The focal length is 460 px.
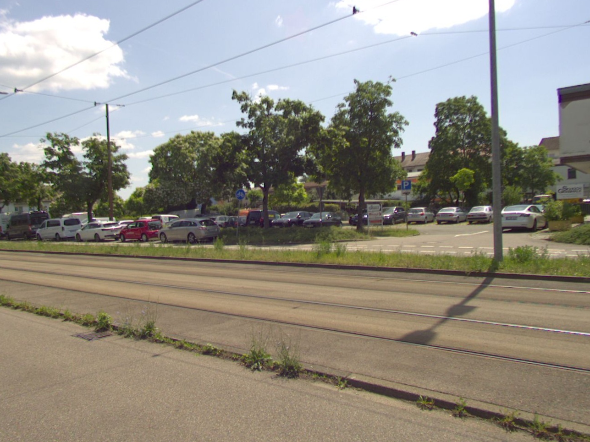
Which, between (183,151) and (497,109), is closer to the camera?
(497,109)

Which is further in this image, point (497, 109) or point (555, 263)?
point (497, 109)

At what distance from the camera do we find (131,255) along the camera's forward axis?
1722 cm

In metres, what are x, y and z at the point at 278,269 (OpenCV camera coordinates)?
(-0.48, 1.27, 12.31)

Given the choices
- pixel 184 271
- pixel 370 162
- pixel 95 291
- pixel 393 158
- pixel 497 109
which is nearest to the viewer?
pixel 95 291

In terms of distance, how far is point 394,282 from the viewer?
9.69 metres

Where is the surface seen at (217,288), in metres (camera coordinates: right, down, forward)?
(-1.66, 1.40, 9.57)

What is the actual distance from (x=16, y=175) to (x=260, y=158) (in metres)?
29.6

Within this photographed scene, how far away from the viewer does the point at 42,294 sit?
30.3 ft

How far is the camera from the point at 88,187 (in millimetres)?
38165

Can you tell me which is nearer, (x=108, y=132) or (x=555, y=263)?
(x=555, y=263)

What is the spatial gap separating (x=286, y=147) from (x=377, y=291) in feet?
61.6

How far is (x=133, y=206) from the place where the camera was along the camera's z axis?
73.0 m

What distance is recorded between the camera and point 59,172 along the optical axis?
40.0m

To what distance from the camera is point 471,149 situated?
5228 cm

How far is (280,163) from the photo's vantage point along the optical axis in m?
26.3

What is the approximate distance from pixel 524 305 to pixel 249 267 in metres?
7.56

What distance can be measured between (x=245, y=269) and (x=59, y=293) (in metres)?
5.00

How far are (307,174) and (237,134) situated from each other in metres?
5.97

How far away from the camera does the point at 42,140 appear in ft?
127

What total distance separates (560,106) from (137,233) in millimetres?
25413

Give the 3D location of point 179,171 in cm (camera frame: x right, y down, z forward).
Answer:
(-1567, -652, 6077)

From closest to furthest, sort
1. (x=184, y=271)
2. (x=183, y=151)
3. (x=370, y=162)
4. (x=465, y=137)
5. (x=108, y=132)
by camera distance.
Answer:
(x=184, y=271) < (x=370, y=162) < (x=108, y=132) < (x=465, y=137) < (x=183, y=151)
